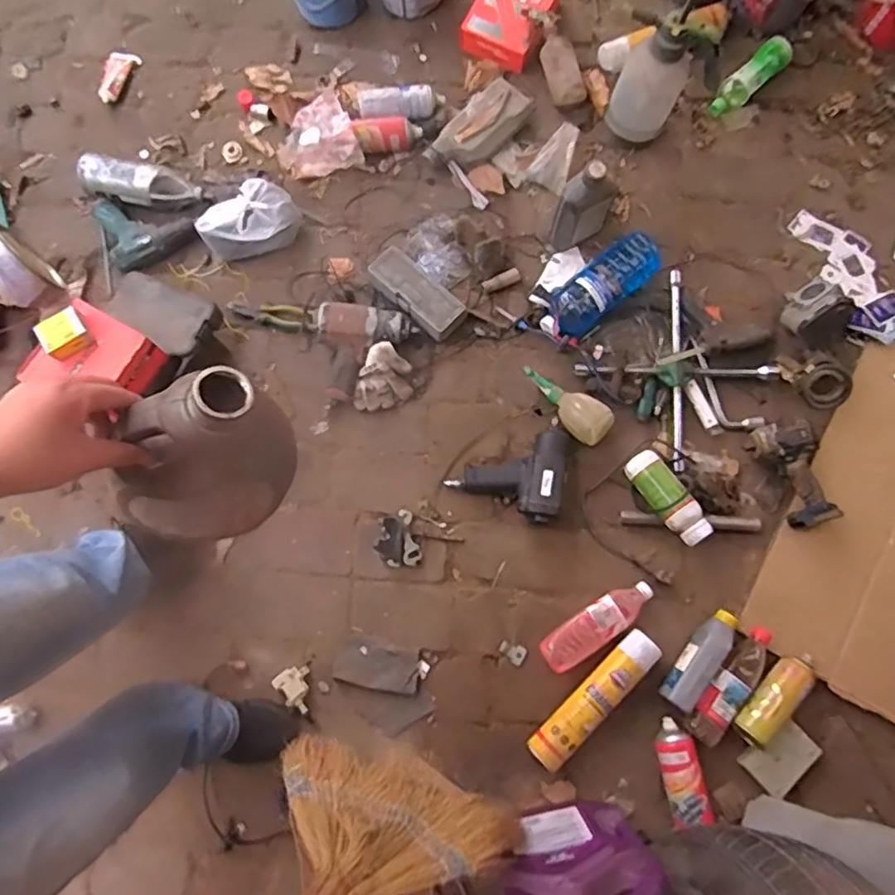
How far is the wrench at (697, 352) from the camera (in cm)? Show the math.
Edges: (669, 272), (756, 428)
True size across the line of sight ≈ 35.0 cm
Size in the image = √((756 - 669)² + (428 - 272)²) = 179 px
Focal length ≈ 640 px
Depth = focal length × true size / size in the image = 640 × 35.0 / 179 = 125.1 cm
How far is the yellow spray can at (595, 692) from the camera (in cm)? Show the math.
Edges: (652, 640), (538, 761)
True size across the line of sight ≈ 29.4 cm
Size in the image = √((652 - 538)² + (761 - 640)²) = 166 px
Depth = focal length × true size / size in the image = 640 × 29.4 / 166 = 113.3 cm
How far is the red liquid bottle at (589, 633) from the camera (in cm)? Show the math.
Edges: (546, 662), (651, 588)
True size across the line of sight ≈ 22.7 cm
Size in the image = √((651 - 546)² + (662 - 588)²) = 128 px
Depth = focal length × true size / size in the image = 640 × 22.7 / 128 = 113.5 cm
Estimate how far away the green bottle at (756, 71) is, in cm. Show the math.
Edges: (710, 114), (789, 41)
True size across the line of sight ≈ 23.4 cm
Size in the image = √((789 - 710)² + (114 - 41)²) = 108 px
Depth = focal length × true size / size in the image = 640 × 23.4 / 108 = 138.7 cm
